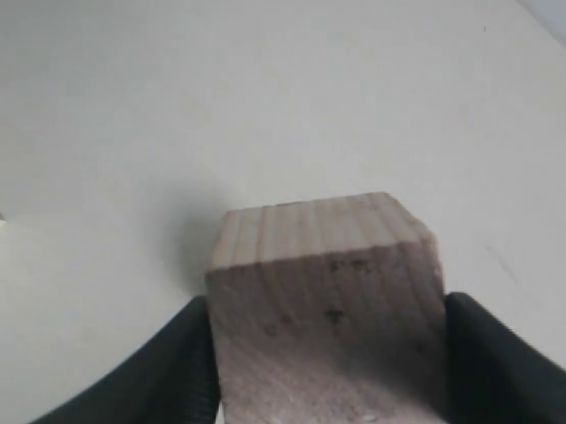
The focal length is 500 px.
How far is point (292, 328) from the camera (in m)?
0.10
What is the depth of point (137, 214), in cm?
31.9
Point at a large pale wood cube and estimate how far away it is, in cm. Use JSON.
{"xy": [328, 305], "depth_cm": 10.2}
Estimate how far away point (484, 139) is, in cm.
34.1
